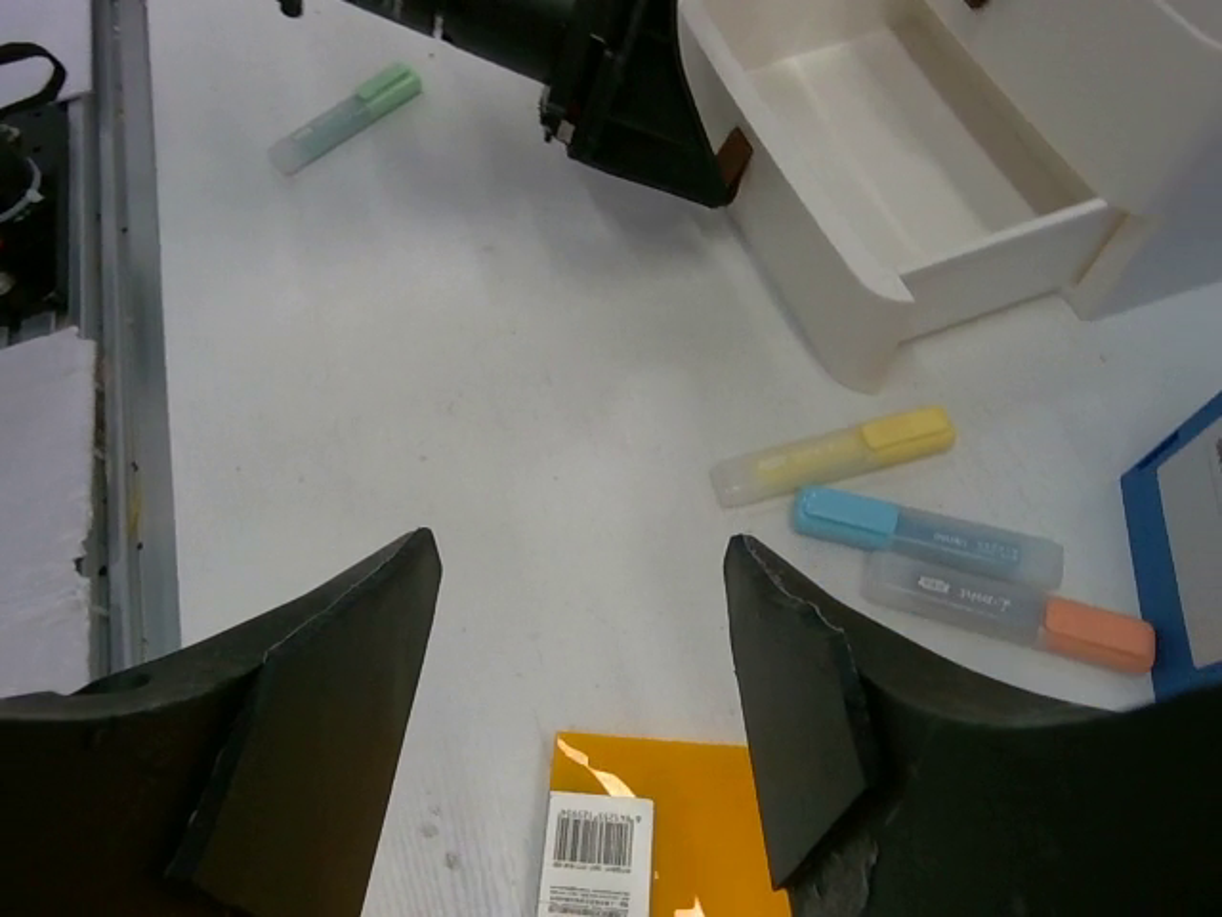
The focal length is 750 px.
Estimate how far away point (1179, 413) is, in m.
0.36
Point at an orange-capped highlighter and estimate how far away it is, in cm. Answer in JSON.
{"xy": [1016, 612], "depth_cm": 31.7}
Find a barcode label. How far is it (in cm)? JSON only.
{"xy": [592, 839], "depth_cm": 29.2}
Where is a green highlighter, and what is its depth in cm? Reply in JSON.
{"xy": [396, 85], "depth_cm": 51.4}
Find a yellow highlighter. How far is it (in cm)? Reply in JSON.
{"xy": [913, 434], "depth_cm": 35.6}
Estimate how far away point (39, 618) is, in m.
0.37
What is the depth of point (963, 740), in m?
0.05
